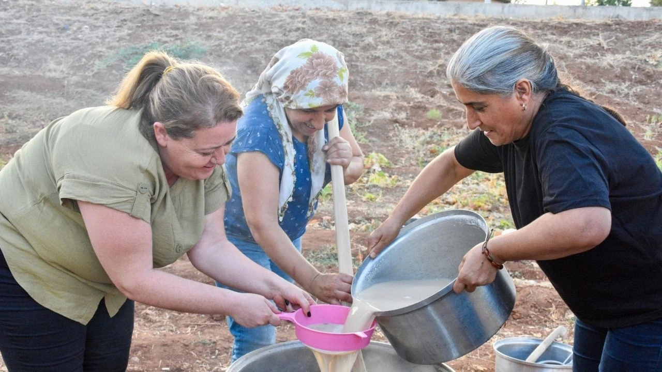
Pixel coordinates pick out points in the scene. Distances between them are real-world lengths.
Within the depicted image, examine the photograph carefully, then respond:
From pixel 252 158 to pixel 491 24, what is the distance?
523 inches

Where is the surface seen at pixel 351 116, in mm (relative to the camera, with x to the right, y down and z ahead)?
(324, -1104, 10023)

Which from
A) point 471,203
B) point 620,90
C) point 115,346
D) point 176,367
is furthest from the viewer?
point 620,90

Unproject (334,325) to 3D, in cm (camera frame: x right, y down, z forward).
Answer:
(1, 50, 225)

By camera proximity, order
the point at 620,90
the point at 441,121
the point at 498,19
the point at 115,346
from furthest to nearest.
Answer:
the point at 498,19 > the point at 620,90 > the point at 441,121 > the point at 115,346

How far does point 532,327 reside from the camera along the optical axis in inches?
155

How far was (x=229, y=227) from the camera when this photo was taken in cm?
270

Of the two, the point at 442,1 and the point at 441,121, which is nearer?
the point at 441,121

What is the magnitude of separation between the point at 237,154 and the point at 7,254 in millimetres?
872

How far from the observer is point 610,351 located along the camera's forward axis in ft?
6.76

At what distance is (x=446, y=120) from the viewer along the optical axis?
32.6 feet

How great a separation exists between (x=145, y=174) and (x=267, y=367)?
0.86 metres

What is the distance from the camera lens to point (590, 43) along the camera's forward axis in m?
13.7

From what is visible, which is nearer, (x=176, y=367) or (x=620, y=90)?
(x=176, y=367)

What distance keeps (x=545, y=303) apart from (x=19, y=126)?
7.98m

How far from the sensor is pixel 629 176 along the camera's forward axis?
6.05 feet

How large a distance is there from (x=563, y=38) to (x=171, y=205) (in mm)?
13724

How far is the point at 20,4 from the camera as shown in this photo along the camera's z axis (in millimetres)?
14078

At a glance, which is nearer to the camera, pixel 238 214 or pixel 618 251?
pixel 618 251

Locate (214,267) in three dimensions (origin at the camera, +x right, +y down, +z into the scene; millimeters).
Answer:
(-417, 293, 2258)

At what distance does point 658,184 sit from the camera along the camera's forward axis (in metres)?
1.92

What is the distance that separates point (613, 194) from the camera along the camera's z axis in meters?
1.84

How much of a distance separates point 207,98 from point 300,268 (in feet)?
2.73
